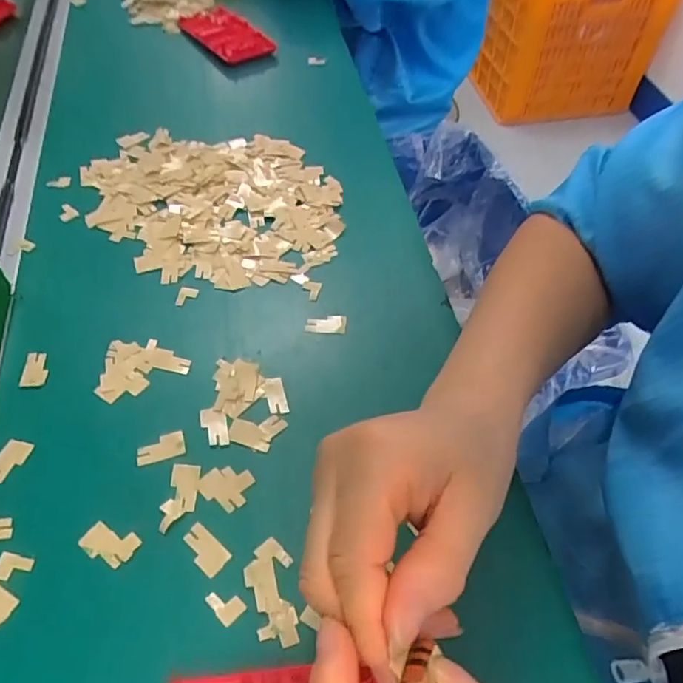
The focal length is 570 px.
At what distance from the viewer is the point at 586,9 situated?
1526 millimetres

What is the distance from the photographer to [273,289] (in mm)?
412

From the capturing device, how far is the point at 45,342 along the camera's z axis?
1.212ft

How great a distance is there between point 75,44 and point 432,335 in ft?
2.246

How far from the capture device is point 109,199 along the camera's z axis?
464 millimetres

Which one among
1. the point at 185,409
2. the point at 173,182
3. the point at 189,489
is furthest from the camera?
the point at 173,182

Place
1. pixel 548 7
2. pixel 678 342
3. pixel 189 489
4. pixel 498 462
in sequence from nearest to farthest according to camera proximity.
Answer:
pixel 498 462
pixel 678 342
pixel 189 489
pixel 548 7

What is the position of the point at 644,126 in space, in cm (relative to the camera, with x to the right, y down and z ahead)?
(16.3, -11.5, 32.5)

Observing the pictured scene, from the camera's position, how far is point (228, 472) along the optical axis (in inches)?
12.53

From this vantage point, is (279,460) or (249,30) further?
(249,30)

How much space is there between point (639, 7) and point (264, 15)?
1256 millimetres

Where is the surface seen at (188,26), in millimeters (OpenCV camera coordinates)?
(-172, -348, 664)

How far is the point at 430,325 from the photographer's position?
39.2cm

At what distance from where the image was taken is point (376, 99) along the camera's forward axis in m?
0.919

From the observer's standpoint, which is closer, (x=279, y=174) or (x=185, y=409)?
(x=185, y=409)

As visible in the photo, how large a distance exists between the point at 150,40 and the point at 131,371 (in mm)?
520

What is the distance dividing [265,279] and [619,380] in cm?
38.1

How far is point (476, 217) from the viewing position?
808 millimetres

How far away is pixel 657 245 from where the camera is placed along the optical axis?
0.295 m

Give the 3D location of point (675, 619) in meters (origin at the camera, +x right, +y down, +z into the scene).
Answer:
(0.120, 0.101, 0.201)

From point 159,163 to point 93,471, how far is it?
0.286 meters

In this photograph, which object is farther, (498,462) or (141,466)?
(141,466)

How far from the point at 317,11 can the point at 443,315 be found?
54.6 cm
